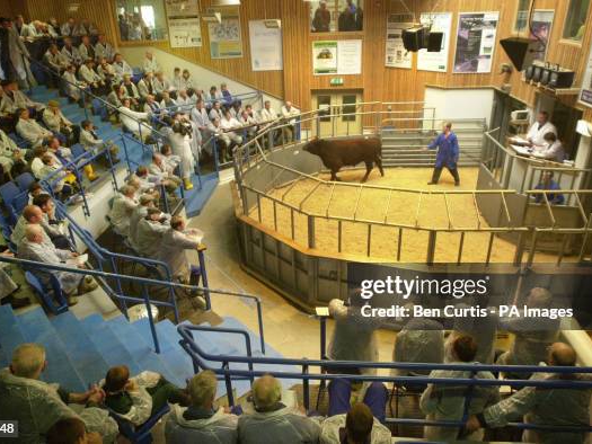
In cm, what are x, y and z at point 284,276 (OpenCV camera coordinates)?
(-21, 102, 851)

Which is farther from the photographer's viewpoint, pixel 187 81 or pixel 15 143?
pixel 187 81

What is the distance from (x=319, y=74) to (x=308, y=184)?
4623 mm

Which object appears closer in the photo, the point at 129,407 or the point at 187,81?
the point at 129,407

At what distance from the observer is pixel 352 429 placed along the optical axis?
255cm

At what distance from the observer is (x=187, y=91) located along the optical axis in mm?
13311

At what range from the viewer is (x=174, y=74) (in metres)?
14.7

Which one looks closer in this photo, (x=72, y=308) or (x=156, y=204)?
(x=72, y=308)

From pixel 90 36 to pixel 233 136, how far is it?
5.91m

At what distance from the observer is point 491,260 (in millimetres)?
7717

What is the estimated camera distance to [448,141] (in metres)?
10.9

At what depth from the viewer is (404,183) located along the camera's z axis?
465 inches

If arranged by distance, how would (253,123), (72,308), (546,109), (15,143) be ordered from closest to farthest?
(72,308) < (15,143) < (546,109) < (253,123)

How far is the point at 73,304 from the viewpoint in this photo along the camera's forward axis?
546cm

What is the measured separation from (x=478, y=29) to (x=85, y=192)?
1039 cm

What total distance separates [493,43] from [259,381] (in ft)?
39.4

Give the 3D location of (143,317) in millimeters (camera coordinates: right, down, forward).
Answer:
(-2048, 1281, 6078)

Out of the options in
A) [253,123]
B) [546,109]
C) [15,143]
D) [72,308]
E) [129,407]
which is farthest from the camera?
[253,123]

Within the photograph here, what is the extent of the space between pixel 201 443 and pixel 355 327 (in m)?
1.84

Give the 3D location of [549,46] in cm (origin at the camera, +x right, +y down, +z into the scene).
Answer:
(521, -360, 949)

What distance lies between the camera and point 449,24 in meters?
12.4

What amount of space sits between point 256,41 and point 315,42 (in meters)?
1.88

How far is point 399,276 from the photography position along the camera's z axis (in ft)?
24.2
